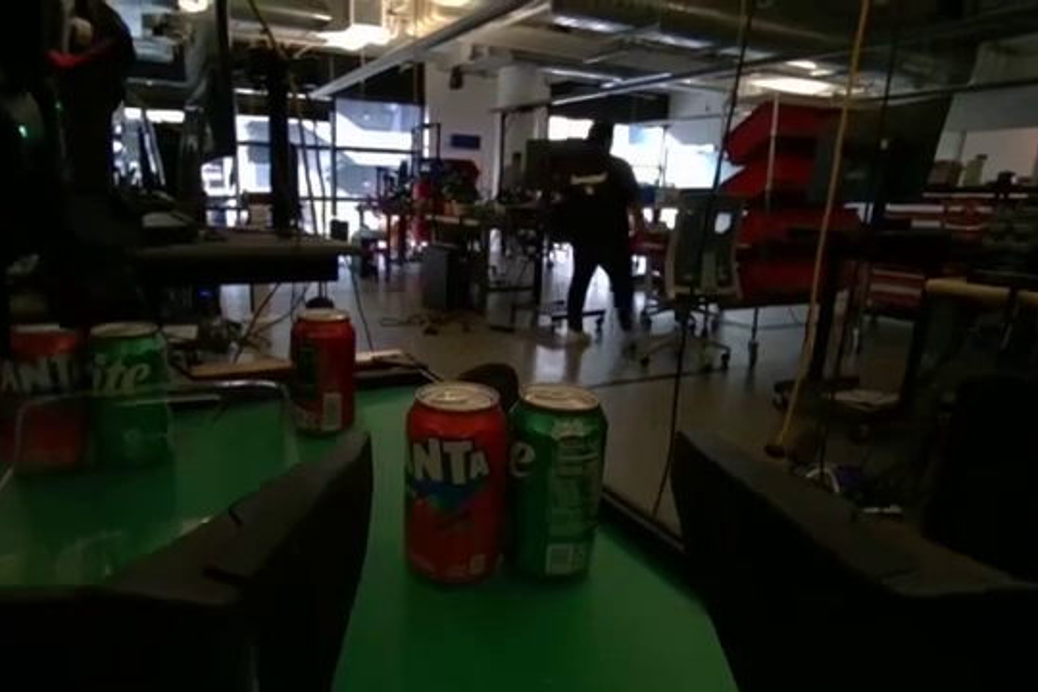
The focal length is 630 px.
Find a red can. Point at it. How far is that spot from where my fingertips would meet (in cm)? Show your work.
Where the fingertips would meet: pixel (508, 457), depth ≈ 10.9 cm
Red can: pixel (456, 481), depth ≈ 38.7 cm
Ahead = object depth - fingertip depth = 38.7 - 10.9 = 27.8 cm
Right of the fingertips ≈ -0.5 cm
Down from the fingertips ≈ 6.2 cm
Total distance = sqrt(ahead^2 + right^2 + down^2) = sqrt(27.8^2 + (-0.5)^2 + 6.2^2) = 28.5 cm
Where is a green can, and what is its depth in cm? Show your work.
Position in the image: (558, 481)
Edge pixels: (558, 383), (558, 577)
Apparent size = 577 - 383 = 194 px
Real size ≈ 12.7 cm
Depth = focal length * real size / apparent size = 630 * 12.7 / 194 = 41.2 cm
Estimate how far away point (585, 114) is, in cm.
547.5
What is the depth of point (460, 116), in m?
5.478
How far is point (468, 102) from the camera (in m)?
5.455
